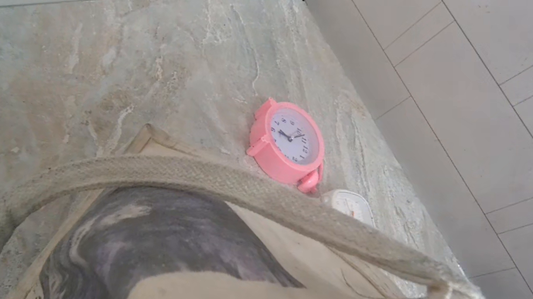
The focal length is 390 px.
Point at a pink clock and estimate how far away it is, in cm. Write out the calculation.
Location: (288, 149)
Edge pixels: (251, 128), (323, 158)
Size in pixels = √((323 − 251)² + (158 − 128)²) = 78 px
True size ≈ 11.2 cm
Depth = focal length × true size ÷ size in pixels = 390 × 11.2 ÷ 78 = 56.0 cm
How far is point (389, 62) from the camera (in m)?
0.717
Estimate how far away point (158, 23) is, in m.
0.556
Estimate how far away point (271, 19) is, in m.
0.687
